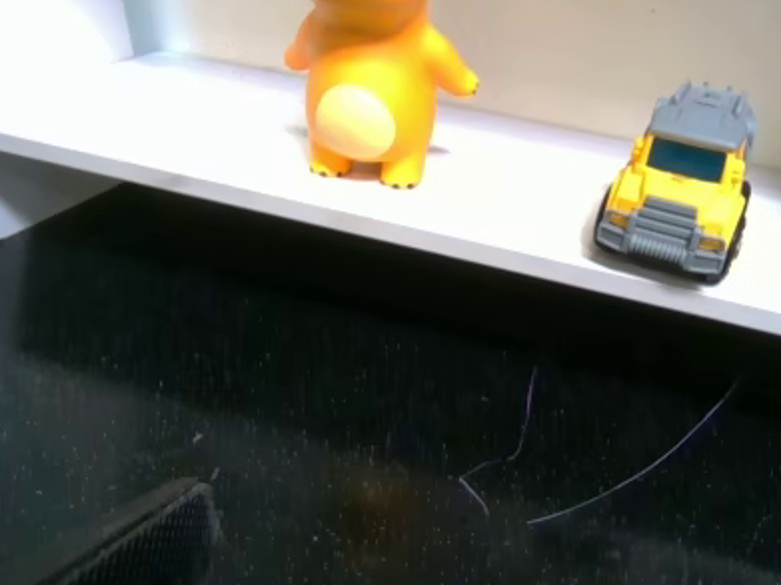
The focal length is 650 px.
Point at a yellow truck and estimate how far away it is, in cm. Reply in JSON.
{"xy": [672, 212], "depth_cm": 27.3}
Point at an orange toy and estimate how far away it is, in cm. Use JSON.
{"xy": [378, 58], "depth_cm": 30.4}
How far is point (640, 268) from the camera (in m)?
0.296
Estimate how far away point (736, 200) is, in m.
0.277
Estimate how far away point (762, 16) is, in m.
0.386
